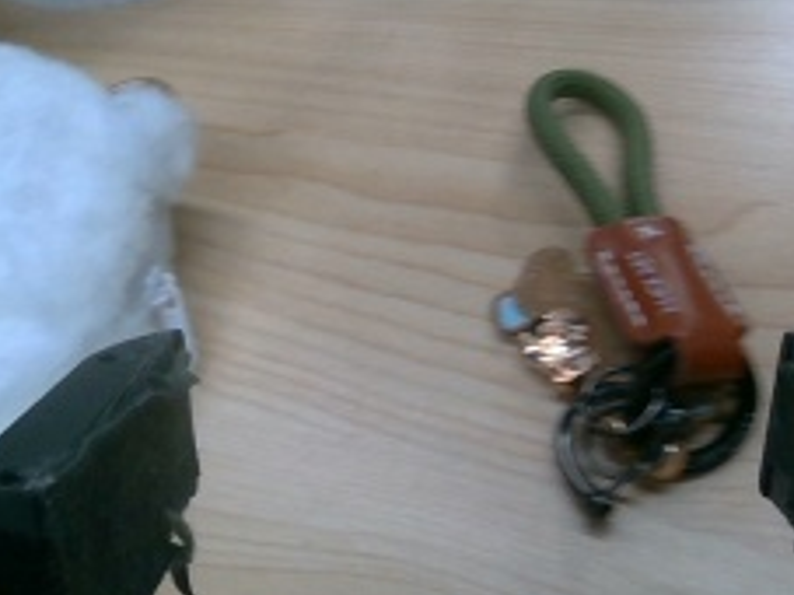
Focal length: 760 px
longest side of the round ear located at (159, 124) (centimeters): 3
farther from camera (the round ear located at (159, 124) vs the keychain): round ear
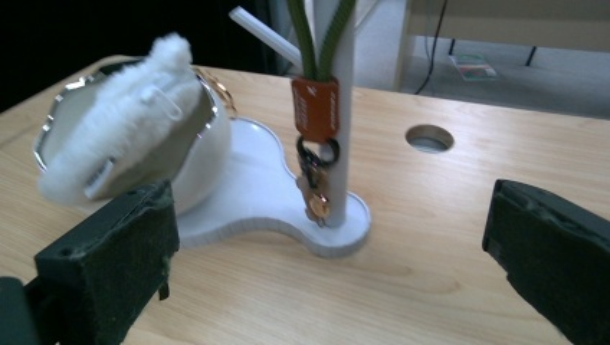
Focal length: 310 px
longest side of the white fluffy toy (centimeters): 12
